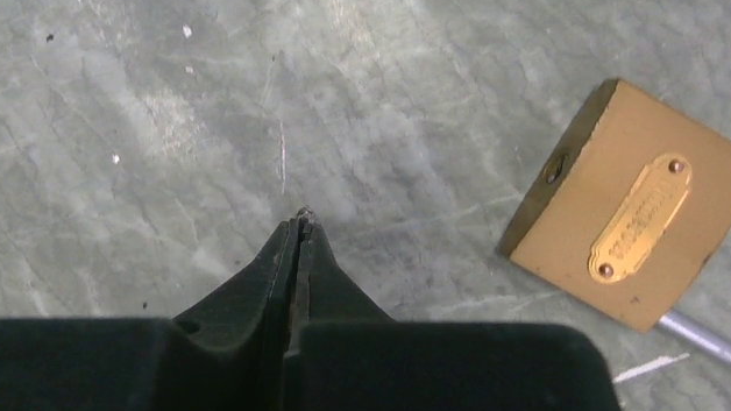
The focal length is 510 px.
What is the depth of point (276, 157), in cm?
15.2
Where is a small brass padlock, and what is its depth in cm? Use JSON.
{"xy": [634, 199], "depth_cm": 13.2}
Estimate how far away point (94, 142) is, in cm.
15.4
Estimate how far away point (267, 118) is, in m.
0.151
